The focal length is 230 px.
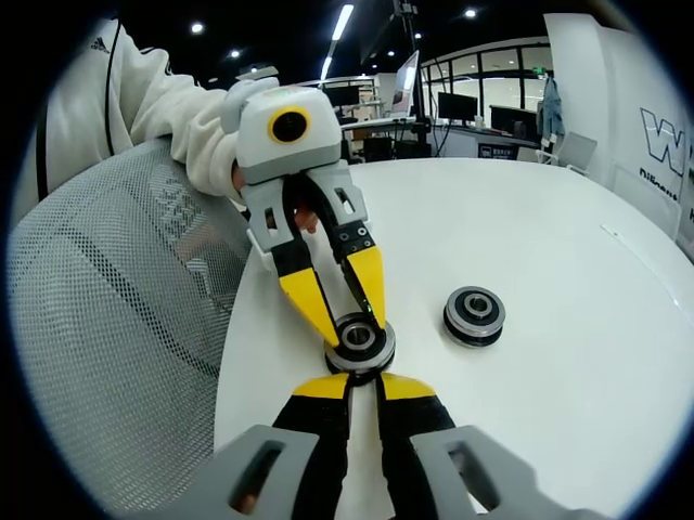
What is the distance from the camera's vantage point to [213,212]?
0.796 ft

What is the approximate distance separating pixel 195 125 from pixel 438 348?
0.340 metres

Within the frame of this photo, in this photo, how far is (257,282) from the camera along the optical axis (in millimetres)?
207

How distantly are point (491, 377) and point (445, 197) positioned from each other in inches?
11.24

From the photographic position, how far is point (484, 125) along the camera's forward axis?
1.790 m

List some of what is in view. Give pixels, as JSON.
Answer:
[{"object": "rubber ring", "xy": [382, 353]}]

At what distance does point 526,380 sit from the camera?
101 mm

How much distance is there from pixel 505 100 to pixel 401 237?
4023 millimetres

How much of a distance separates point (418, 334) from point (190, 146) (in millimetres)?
311

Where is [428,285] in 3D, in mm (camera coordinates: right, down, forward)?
(57, 15, 180)

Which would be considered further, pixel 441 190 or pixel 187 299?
pixel 441 190

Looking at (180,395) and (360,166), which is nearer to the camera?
(180,395)

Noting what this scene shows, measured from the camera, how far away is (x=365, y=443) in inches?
3.61

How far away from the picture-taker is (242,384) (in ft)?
0.401

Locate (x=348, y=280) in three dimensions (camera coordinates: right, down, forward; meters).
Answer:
(-0.006, 0.008, 0.140)

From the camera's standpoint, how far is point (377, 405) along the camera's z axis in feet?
0.326

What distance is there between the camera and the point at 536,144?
1504mm
